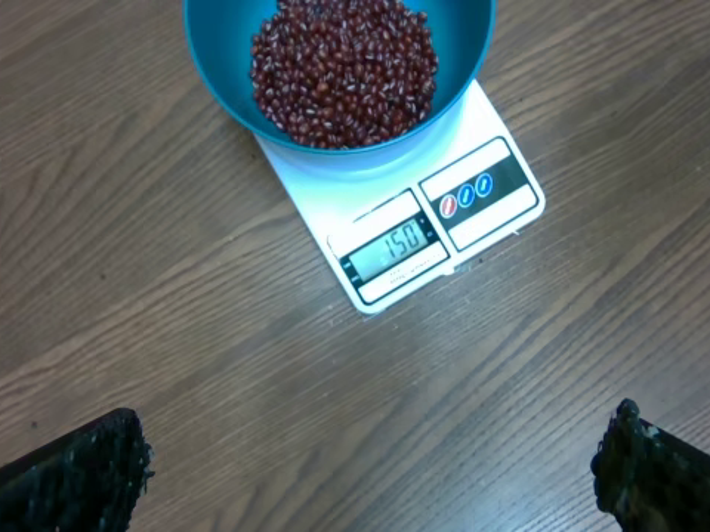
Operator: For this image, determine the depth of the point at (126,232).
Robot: approx. 14.2 inches
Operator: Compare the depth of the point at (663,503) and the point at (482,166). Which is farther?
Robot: the point at (482,166)
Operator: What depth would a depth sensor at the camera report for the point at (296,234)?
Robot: approx. 13.9 inches
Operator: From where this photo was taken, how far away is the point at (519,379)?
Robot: approx. 13.2 inches
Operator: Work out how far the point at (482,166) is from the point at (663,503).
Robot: approx. 10.9 inches
